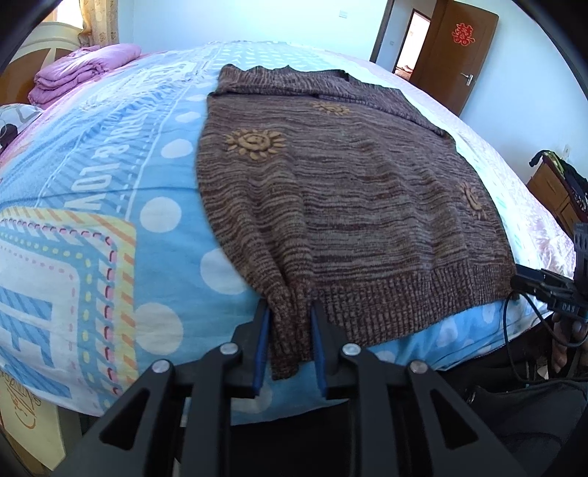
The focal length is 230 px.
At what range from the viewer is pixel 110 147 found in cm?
14.1

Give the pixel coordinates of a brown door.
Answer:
(459,51)

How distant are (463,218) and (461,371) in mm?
136

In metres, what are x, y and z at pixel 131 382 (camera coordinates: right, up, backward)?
(-0.074, -0.064, -0.074)

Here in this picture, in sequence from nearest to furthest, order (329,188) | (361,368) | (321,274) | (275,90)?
(361,368) < (321,274) < (329,188) < (275,90)

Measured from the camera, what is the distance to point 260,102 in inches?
8.56

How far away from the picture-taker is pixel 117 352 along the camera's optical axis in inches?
3.06

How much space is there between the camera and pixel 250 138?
16.1 centimetres

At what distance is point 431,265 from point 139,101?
35.6 cm

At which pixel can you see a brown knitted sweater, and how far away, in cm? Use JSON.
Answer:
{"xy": [349, 191], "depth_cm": 14.8}

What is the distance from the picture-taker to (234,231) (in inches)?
4.57

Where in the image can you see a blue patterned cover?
(91,220)

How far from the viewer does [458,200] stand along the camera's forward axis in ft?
0.56

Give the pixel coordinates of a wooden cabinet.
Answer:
[555,198]

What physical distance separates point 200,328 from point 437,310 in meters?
0.14

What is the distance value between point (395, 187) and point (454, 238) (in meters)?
0.06

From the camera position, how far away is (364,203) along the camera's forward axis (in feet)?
0.48

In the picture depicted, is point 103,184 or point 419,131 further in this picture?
point 419,131

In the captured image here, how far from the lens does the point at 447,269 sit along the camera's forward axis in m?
0.13

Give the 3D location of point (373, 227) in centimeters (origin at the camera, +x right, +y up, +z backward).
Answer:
(5.6, 1.4, -13.7)

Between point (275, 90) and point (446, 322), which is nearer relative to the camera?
point (446, 322)
